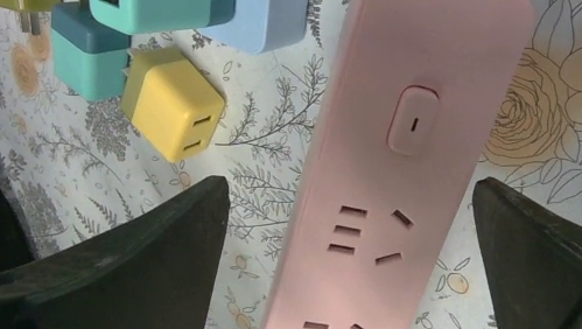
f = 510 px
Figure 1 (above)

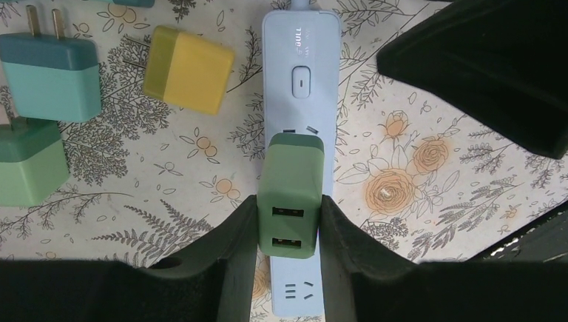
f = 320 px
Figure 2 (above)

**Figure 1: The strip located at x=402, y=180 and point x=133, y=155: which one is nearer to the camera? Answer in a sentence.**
Between the strip located at x=402, y=180 and point x=133, y=155, the one that comes first in depth is the strip located at x=402, y=180.

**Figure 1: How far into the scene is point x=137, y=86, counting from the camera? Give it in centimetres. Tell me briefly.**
Along the camera's viewing axis, point x=137, y=86 is 25.9 cm out.

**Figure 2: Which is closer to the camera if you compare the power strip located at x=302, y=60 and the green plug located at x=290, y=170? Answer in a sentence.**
Comparing how far the power strip located at x=302, y=60 and the green plug located at x=290, y=170 are from the camera, the nearer is the green plug.

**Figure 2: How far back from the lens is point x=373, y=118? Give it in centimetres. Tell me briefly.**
From the lens, point x=373, y=118 is about 22.3 cm away.

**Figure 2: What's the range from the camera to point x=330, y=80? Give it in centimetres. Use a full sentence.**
The distance between the camera and point x=330, y=80 comes out to 18.3 cm.

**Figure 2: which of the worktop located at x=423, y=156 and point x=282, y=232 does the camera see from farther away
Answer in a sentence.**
As for the worktop located at x=423, y=156 and point x=282, y=232, the farther away is the worktop located at x=423, y=156.

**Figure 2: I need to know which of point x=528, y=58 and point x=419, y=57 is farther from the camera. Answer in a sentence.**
In terms of distance to the camera, between point x=528, y=58 and point x=419, y=57 the larger belongs to point x=419, y=57.

